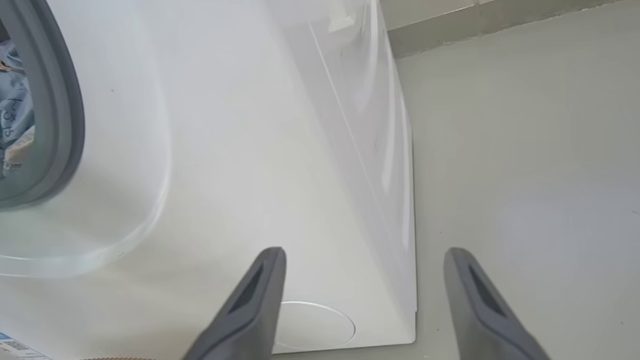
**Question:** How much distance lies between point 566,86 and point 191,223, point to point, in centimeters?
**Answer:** 62.5 cm

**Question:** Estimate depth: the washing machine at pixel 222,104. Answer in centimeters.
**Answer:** 23.0 cm

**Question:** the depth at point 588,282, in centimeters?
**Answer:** 39.4 cm

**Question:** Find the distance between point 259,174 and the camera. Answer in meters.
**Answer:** 0.262 m

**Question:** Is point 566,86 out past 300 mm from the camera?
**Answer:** Yes

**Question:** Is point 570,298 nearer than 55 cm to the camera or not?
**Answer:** Yes

